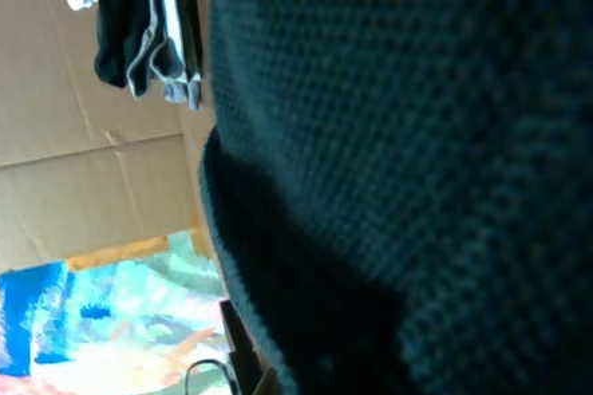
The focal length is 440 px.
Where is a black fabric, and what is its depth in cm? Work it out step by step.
Pixel: (119, 32)
Opposite edges: (98, 41), (140, 44)
Apparent size = √((140 - 98)² + (44 - 41)²) = 42 px
True size ≈ 4.0 cm
Depth = focal length × true size / apparent size = 440 × 4.0 / 42 = 41.9 cm
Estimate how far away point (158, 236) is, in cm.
95.7
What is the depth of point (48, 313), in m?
0.969
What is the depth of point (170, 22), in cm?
37.1
